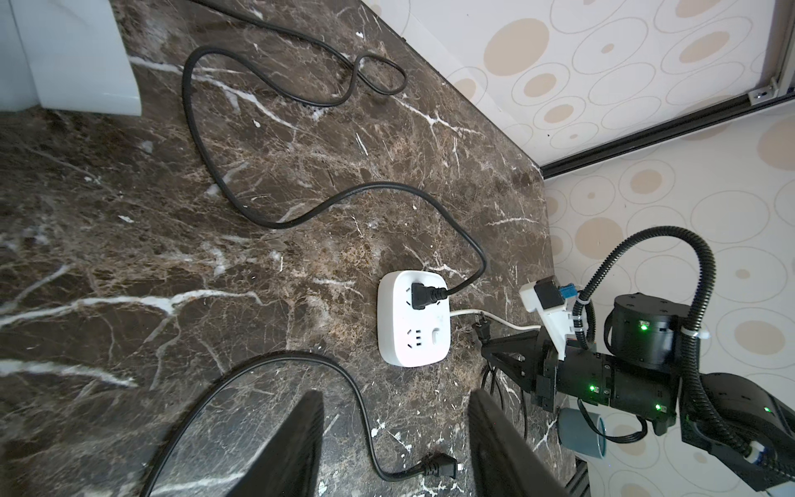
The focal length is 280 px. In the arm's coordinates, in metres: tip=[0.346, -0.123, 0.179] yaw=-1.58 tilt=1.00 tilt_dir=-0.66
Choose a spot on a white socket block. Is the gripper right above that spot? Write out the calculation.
White socket block: pixel (412, 332)
Going straight down, the gripper lands at: (245, 363)
Gap right in the image: about 0.156 m
Gap up in the image: about 0.019 m
Image right, in the arm's axes = (cos(yaw), sin(yaw)) = (cos(-1.58), sin(-1.58)) = (-0.009, -1.000)
Image up, in the arm's axes = (-sin(yaw), cos(yaw)) = (1.000, -0.009)
Move = gap right * image right + gap up * image up = 0.156 * (-0.009, -1.000) + 0.019 * (1.000, -0.009) = (0.018, -0.156) m
Goal = tip + move = (0.346, -0.123) + (0.018, -0.156) = (0.364, -0.279) m
Distance to move = sqrt(0.018^2 + (-0.156)^2) = 0.157 m
Lined up (within 0.02 m)? 0.157 >= 0.02, so no
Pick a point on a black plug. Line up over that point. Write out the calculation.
Black plug: pixel (426, 295)
Going straight down, the gripper lands at: (245, 363)
Gap right in the image: about 0.169 m
Gap up in the image: about 0.057 m
Image right, in the arm's axes = (cos(yaw), sin(yaw)) = (cos(-1.58), sin(-1.58)) = (-0.009, -1.000)
Image up, in the arm's axes = (-sin(yaw), cos(yaw)) = (1.000, -0.009)
Move = gap right * image right + gap up * image up = 0.169 * (-0.009, -1.000) + 0.057 * (1.000, -0.009) = (0.055, -0.170) m
Goal = tip + move = (0.346, -0.123) + (0.055, -0.170) = (0.401, -0.293) m
Distance to move = sqrt(0.055^2 + (-0.170)^2) = 0.179 m
Lined up before the move (within 0.02 m)? 0.179 >= 0.02, so no
